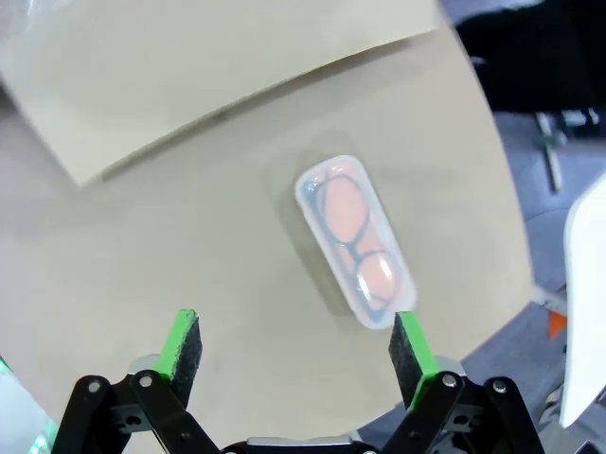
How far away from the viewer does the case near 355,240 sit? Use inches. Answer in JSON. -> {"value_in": 12.1}
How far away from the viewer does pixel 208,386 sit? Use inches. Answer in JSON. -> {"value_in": 12.1}
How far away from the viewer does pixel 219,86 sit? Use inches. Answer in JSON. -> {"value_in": 8.9}
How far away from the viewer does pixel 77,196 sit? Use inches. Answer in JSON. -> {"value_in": 9.8}
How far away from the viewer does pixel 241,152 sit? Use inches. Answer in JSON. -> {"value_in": 10.7}
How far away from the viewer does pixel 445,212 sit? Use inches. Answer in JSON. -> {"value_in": 12.6}
